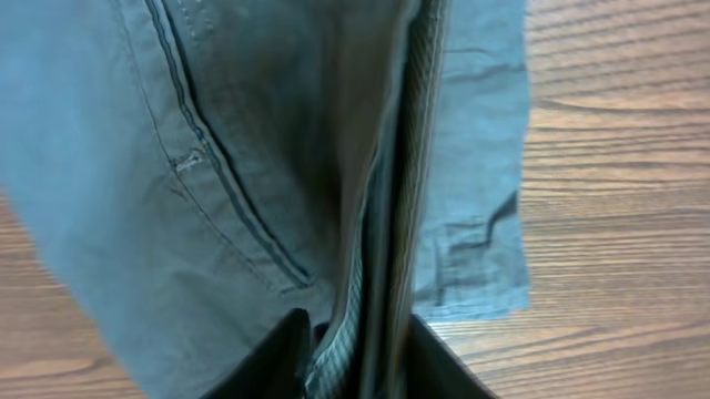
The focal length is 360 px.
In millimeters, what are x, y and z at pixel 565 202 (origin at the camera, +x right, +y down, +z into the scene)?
(125, 1, 215)

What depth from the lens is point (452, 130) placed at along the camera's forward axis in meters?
0.188

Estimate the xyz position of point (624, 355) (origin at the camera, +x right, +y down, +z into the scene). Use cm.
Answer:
(20.2, 11.7, 26.9)

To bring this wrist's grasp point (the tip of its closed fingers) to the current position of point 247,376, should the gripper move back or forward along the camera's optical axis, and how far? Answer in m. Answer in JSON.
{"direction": "back", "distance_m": 0.036}

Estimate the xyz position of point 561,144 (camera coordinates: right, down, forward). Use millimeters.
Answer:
(115, -31, 200)

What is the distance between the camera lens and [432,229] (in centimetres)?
20.6

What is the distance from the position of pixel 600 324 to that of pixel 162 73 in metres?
0.320

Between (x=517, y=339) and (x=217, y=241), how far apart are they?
218 mm

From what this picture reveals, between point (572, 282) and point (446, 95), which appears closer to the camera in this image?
point (446, 95)

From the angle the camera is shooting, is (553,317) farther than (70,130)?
Yes

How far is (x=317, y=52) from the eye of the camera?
0.171m

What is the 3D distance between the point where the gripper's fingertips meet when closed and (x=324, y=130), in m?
0.113

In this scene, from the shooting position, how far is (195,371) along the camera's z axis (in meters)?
0.253

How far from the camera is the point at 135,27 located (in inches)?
6.61

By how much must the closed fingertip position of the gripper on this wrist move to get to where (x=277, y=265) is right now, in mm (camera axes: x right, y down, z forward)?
(-46, 5, 119)

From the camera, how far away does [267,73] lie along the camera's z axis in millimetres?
177

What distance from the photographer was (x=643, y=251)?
231 millimetres

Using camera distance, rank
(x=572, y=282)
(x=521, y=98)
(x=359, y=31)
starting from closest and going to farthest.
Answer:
1. (x=359, y=31)
2. (x=521, y=98)
3. (x=572, y=282)

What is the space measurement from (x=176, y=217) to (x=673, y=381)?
384 mm

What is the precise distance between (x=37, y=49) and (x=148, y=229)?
0.337ft

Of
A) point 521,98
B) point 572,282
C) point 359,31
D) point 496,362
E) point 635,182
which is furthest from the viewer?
point 496,362

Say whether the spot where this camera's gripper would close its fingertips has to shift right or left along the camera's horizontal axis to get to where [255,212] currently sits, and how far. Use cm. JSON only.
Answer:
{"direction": "left", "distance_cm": 5.6}

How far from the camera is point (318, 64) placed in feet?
0.567

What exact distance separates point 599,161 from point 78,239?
31.0 cm

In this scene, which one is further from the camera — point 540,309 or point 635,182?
point 540,309

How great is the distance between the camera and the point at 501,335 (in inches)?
10.11

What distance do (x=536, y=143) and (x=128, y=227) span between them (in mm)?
240
